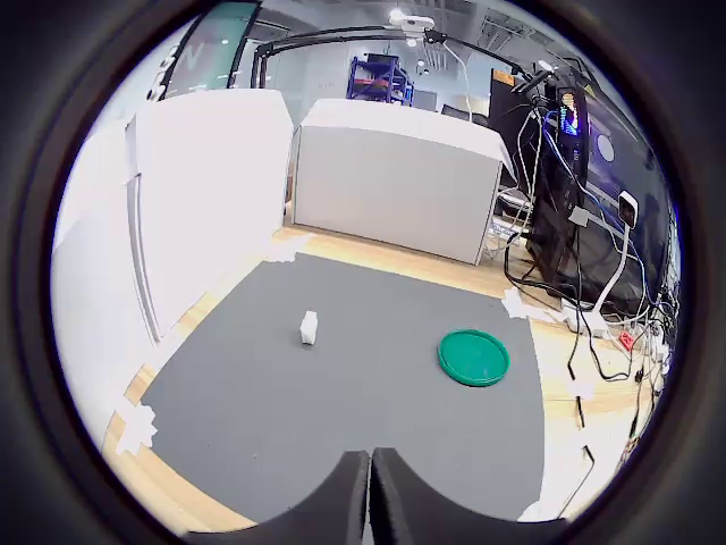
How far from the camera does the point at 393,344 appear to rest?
33.7 cm

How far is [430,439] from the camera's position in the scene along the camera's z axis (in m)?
0.23

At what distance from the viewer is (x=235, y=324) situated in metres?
0.33

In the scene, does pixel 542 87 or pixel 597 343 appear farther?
pixel 542 87

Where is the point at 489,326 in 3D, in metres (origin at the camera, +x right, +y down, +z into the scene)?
(0.156, 0.057, 0.380)

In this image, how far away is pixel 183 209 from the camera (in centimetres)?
28.1

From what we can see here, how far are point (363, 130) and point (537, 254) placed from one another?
41.4cm

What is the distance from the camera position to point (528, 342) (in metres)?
0.36

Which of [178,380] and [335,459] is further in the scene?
[178,380]

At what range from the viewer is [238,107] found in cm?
32.4

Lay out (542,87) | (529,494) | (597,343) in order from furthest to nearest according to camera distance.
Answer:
(542,87), (597,343), (529,494)

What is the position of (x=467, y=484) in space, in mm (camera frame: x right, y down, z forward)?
(83, 166, 189)

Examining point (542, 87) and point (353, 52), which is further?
point (353, 52)

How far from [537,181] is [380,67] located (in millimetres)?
4490

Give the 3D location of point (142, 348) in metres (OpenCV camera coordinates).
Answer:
(-0.237, 0.070, 0.237)

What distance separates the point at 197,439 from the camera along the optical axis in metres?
0.19

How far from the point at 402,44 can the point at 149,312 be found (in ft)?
19.37

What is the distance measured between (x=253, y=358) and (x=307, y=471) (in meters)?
0.14

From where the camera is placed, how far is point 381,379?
0.958 ft

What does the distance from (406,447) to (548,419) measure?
0.16 metres

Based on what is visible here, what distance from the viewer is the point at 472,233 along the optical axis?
500 millimetres

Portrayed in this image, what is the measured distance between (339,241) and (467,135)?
11.27 inches

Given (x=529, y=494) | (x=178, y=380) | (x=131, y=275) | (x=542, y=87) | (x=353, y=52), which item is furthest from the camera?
(x=353, y=52)
